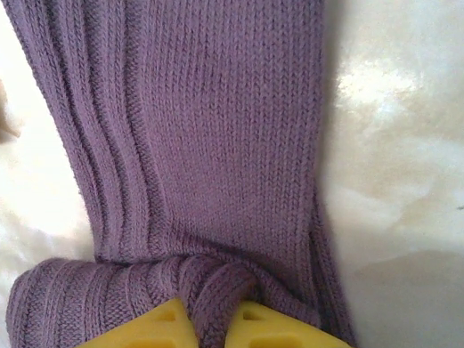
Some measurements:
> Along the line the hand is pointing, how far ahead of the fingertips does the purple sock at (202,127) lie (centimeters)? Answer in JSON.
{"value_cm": 1.3}
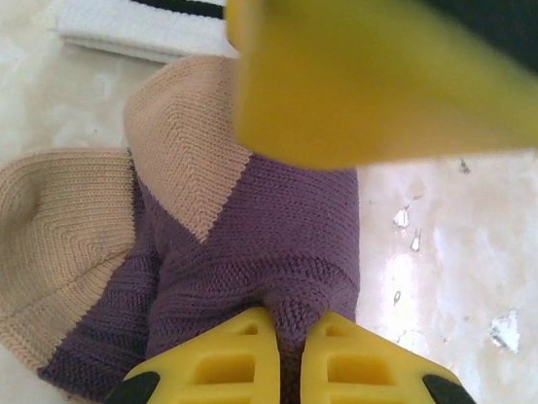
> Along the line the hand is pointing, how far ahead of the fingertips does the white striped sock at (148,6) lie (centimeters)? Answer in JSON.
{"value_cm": 10.7}
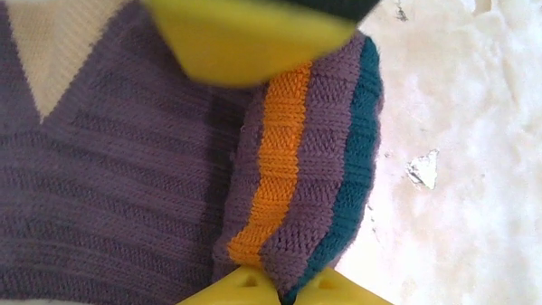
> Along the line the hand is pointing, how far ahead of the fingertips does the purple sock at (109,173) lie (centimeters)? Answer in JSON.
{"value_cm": 2.1}
